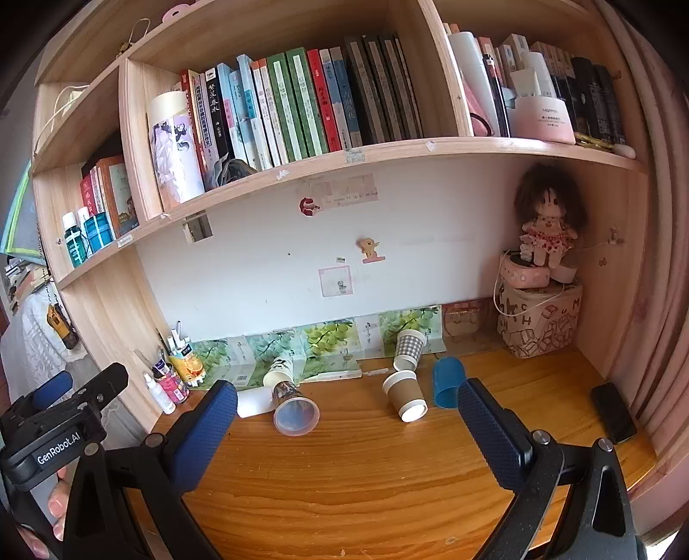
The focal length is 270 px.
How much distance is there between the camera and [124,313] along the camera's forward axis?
1.693ft

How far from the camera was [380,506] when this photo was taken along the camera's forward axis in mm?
320

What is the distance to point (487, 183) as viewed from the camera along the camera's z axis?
484 mm

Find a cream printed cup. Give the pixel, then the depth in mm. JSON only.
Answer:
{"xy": [278, 371], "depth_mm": 576}

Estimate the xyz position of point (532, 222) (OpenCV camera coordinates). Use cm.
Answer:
(40.4, -17.9, 46.1)

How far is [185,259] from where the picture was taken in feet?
1.945

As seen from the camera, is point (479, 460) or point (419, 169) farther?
point (419, 169)

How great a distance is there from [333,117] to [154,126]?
25.7cm

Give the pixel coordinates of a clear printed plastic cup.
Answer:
(293, 407)

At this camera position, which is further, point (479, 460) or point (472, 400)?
point (479, 460)

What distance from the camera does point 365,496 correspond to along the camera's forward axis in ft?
1.120

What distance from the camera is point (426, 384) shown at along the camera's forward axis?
537mm

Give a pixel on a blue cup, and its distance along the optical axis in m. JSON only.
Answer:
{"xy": [448, 381], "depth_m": 0.457}

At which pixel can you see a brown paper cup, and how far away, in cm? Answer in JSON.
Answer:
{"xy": [407, 394], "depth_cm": 45.7}

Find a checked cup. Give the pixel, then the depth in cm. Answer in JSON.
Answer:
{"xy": [408, 348], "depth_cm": 57.5}

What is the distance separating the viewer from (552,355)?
492 millimetres

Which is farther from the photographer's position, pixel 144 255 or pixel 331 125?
pixel 144 255

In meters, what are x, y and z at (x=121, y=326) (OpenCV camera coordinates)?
(-0.590, 0.060, 0.500)

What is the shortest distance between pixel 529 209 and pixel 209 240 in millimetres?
745

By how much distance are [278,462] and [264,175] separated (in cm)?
47.1

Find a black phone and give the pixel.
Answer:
(614, 412)

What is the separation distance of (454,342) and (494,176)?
41.6 cm

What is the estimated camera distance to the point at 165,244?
573 mm
